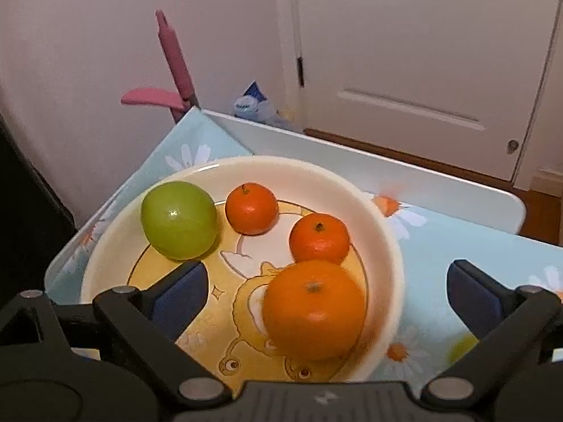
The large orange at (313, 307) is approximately 2.1 inches in width.
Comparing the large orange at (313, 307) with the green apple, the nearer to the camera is the large orange.
